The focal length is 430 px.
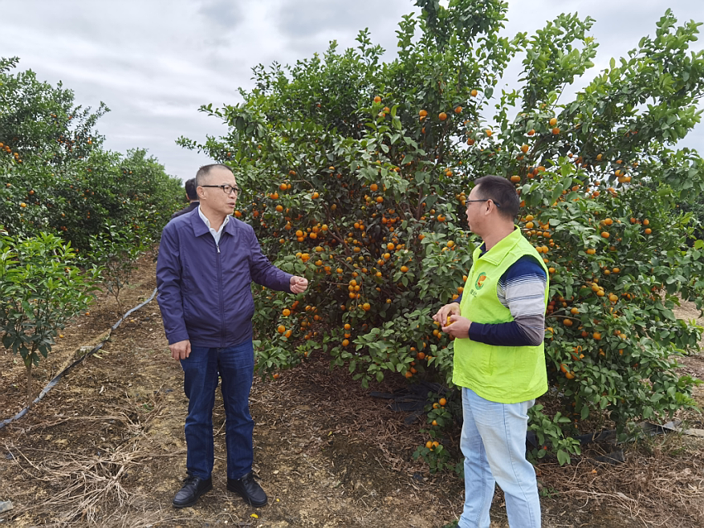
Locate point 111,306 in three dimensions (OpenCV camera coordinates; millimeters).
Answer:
(-3852, 676, 6914)

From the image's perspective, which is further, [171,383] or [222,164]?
[171,383]

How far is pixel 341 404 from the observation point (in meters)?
3.87

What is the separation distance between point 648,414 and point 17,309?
15.1 feet

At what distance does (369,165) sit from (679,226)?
2281mm

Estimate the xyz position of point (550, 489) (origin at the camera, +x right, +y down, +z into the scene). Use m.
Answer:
(1.28, 1.46, 2.78)

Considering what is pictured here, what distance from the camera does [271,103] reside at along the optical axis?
13.1ft

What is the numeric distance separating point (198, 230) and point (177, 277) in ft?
0.91

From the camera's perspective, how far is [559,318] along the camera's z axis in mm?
2986

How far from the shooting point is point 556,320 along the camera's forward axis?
2.88 metres

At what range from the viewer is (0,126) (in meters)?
8.66

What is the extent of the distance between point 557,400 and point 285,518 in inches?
92.1

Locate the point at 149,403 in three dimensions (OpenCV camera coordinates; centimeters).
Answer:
(-180, 124, 384)

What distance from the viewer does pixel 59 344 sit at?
522cm

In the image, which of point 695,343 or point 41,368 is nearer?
point 695,343

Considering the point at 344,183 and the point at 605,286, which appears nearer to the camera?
the point at 605,286

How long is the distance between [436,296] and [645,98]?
1.91m

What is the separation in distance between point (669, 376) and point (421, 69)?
275cm

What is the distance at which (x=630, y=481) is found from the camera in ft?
9.39

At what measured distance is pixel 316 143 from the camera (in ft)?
11.9

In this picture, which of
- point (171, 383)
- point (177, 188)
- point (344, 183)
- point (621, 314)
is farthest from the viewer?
point (177, 188)

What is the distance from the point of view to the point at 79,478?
274 centimetres

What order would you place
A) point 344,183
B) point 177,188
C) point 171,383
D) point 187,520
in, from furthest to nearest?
1. point 177,188
2. point 171,383
3. point 344,183
4. point 187,520
